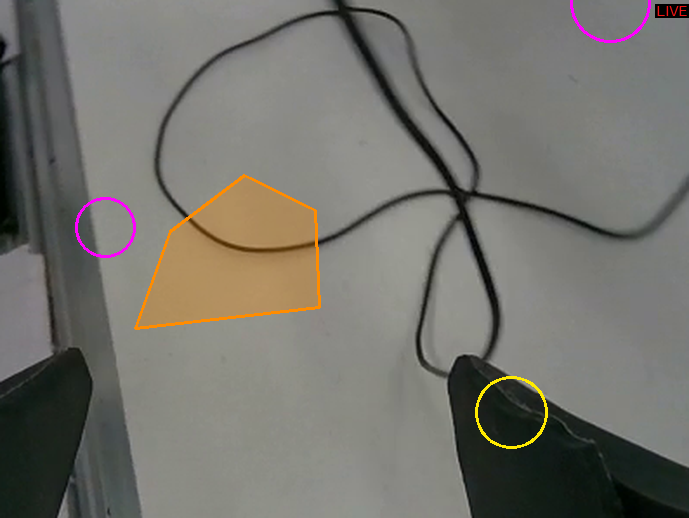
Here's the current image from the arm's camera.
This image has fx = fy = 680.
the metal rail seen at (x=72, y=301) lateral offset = left: 15.4 cm
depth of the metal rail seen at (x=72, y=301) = 47.9 cm
